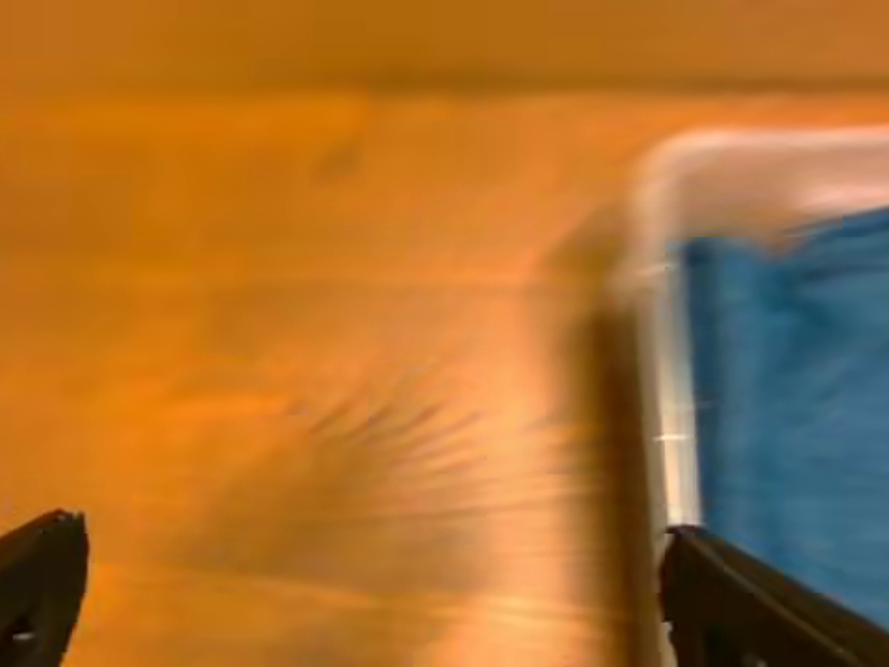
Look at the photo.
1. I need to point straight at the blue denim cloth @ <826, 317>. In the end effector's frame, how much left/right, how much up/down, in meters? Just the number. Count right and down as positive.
0.226, 0.050
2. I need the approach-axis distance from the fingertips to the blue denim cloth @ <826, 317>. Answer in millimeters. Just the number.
199
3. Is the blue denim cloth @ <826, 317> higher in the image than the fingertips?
yes
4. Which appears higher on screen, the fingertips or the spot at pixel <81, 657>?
the fingertips
